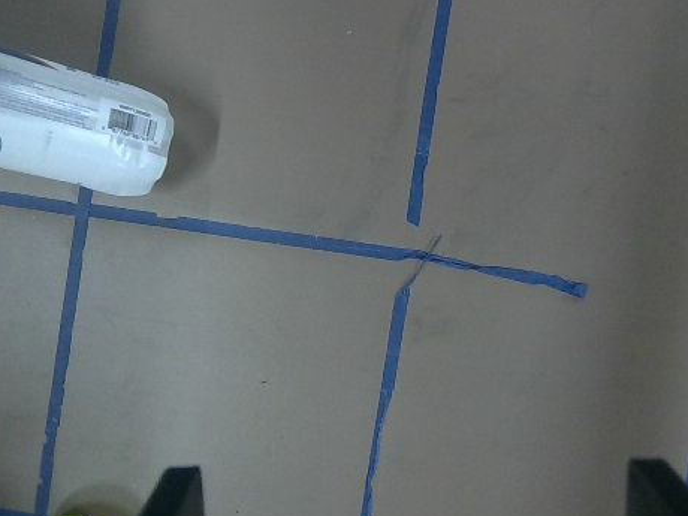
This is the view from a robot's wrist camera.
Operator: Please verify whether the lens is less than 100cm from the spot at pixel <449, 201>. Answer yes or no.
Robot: yes
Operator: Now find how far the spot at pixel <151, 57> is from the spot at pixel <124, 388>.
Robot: about 24.9cm
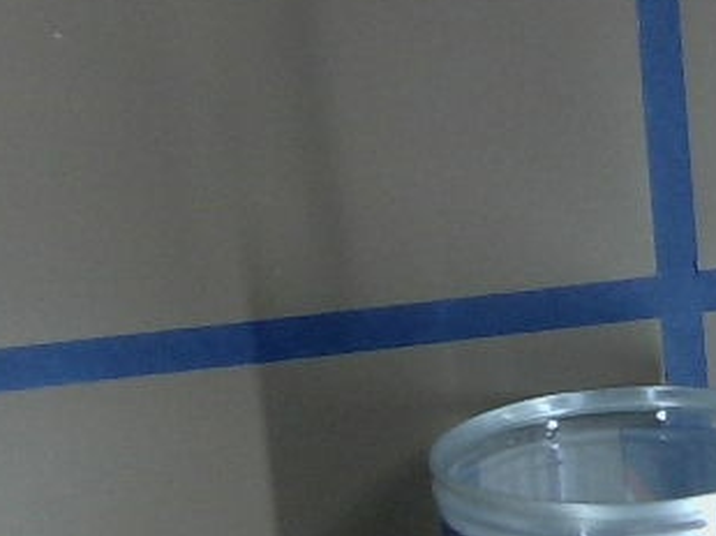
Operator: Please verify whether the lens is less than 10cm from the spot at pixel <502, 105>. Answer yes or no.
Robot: no
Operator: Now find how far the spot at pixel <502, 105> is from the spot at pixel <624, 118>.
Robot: about 2.8cm
